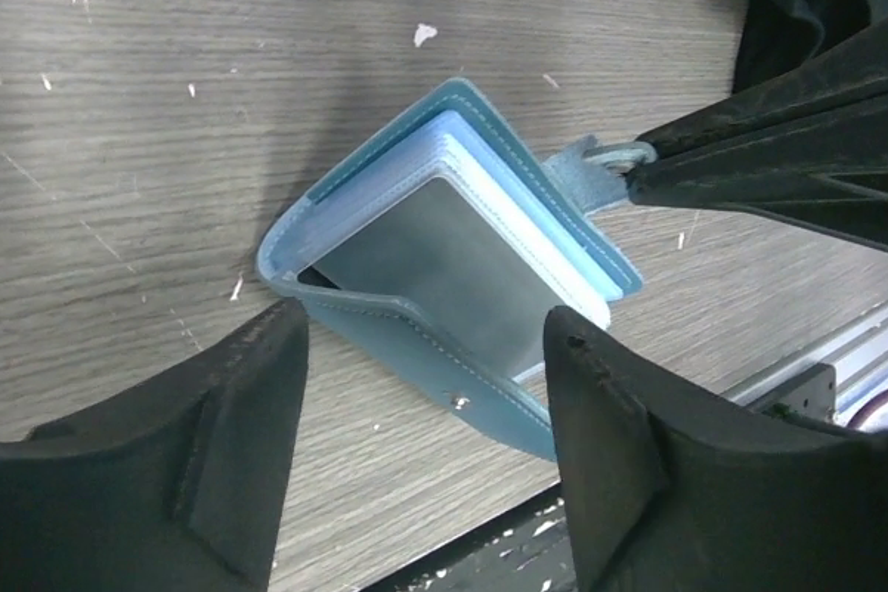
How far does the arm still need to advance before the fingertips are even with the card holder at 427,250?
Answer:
3.1 cm
